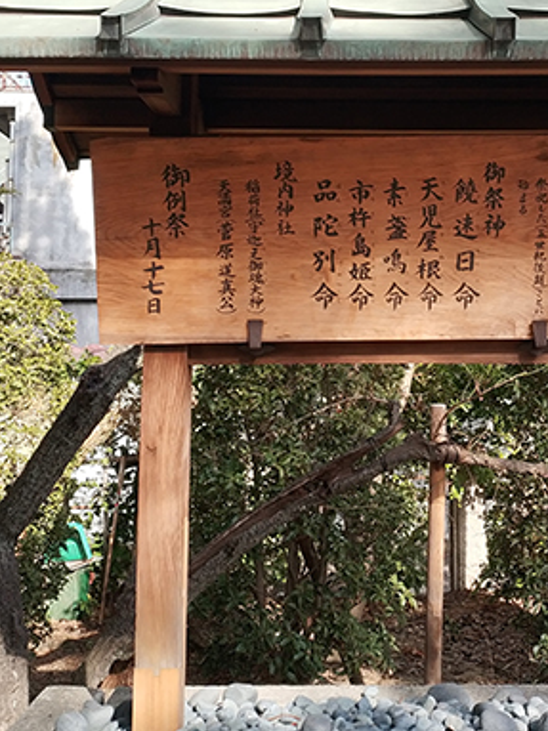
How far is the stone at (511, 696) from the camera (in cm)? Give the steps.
Opposite edges: (492, 697), (527, 698)
Real span ≈ 10.9 cm
Span in pixels = √((527 − 492)² + (698 − 697)²) = 35 px
Focal length ≈ 1060 px
Distance from the camera = focal length × real span / span in pixels = 1060 × 10.9 / 35 = 330.1 cm
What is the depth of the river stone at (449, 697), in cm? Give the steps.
Opposite edges: (428, 688), (472, 701)
Real span ≈ 14.2 cm
Span in pixels = √((472 − 428)² + (701 − 688)²) = 46 px
Distance from the camera = focal length × real span / span in pixels = 1060 × 14.2 / 46 = 327.2 cm
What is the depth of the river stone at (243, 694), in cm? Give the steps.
Opposite edges: (223, 694), (258, 694)
Real span ≈ 11.2 cm
Span in pixels = 258 − 223 = 35 px
Distance from the camera = focal length × real span / span in pixels = 1060 × 11.2 / 35 = 339.2 cm
